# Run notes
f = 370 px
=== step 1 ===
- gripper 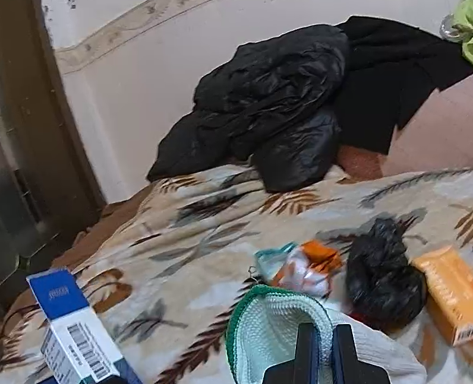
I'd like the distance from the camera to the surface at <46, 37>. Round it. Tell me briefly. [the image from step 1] Estimated at 43 in.
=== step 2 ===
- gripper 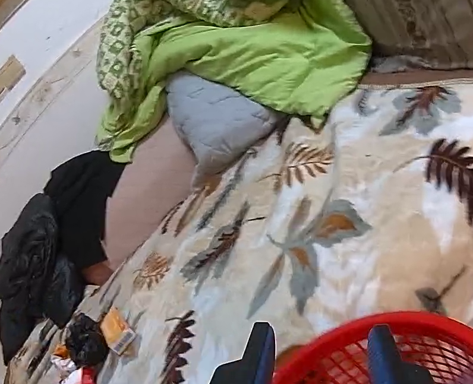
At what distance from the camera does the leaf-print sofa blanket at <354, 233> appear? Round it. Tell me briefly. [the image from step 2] 13 in or so.
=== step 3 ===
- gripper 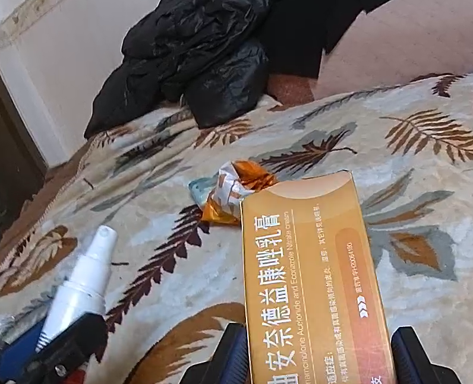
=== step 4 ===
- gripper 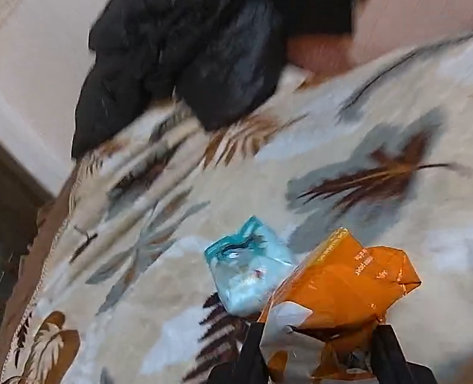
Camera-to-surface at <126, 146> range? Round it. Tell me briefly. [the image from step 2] Somewhere near 39 in.
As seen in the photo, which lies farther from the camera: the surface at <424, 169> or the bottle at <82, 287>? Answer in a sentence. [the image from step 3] The farther one is the surface at <424, 169>.
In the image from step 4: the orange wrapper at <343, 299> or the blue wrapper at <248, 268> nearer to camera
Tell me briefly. The orange wrapper.
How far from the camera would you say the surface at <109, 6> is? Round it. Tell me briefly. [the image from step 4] 24 in.
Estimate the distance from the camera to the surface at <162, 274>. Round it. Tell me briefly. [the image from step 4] Maybe 12 in.
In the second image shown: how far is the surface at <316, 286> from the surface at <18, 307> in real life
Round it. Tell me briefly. ~39 in
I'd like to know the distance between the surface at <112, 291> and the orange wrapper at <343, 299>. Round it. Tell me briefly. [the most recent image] Estimated: 13 in.
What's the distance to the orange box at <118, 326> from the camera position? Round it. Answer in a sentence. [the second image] The orange box at <118, 326> sits about 21 in away.
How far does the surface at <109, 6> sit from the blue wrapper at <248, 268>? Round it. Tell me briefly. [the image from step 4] Around 24 in.
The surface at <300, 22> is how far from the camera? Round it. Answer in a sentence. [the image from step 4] It's roughly 18 in from the lens.
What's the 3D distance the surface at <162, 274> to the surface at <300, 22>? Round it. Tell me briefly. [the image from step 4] 15 in
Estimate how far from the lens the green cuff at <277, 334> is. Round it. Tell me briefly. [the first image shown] About 5 in from the camera.
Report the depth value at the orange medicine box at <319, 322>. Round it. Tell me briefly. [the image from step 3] Roughly 4 in.
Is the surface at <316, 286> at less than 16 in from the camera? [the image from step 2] yes
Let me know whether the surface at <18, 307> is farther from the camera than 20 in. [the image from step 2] yes
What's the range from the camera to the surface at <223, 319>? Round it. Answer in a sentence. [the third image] That's 11 in.
